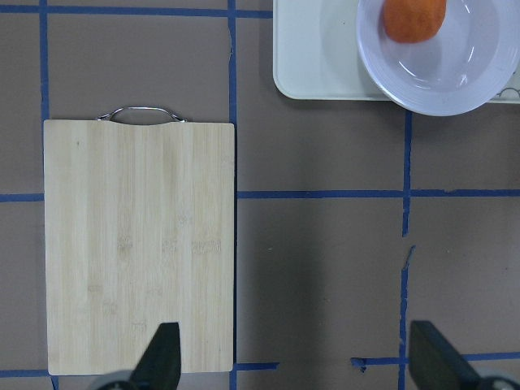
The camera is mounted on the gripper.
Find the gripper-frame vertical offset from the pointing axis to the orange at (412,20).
The gripper should go 240 mm up.

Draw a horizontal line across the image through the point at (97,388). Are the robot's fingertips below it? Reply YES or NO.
NO.

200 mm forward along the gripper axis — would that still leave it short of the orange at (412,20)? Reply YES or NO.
YES.

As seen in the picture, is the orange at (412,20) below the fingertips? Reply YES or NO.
NO.

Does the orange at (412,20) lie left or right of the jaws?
The answer is right.

